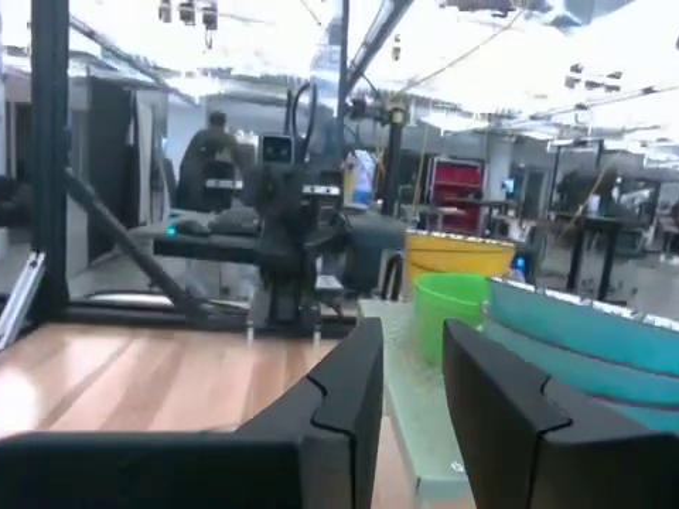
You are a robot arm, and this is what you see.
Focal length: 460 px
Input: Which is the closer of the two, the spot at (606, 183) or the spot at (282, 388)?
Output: The spot at (282, 388).
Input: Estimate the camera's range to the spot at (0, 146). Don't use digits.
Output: Thirteen feet.
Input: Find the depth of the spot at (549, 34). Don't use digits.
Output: Fifteen feet.
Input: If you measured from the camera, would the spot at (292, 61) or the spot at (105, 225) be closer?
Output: The spot at (105, 225).
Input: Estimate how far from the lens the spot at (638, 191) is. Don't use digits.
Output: Fifteen feet.
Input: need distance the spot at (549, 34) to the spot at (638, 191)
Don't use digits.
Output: Six feet.
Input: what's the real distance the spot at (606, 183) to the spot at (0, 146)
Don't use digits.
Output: Eighteen feet.
